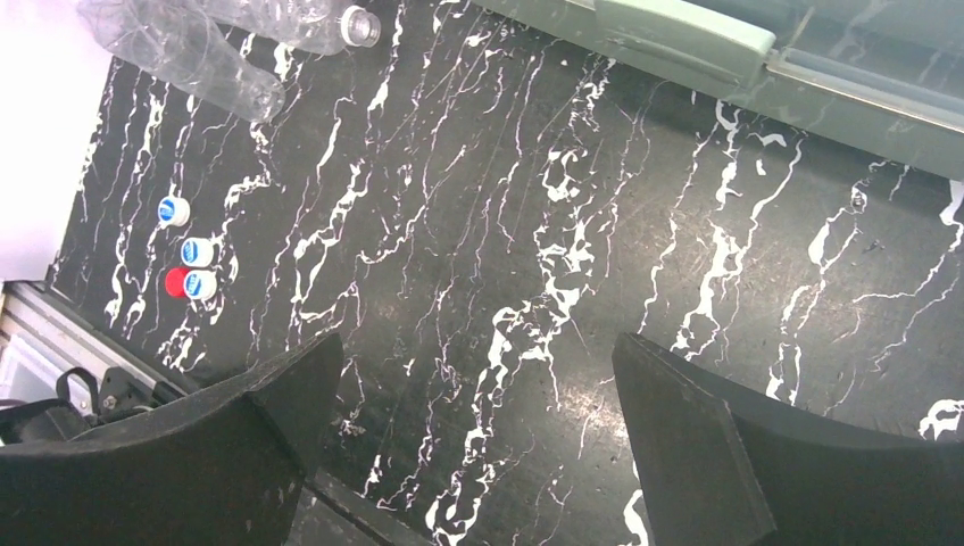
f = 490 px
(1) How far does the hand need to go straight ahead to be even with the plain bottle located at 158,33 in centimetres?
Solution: That'd be 29.2 cm.
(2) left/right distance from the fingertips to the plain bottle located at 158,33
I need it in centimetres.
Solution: Looks like 23.4 cm left.
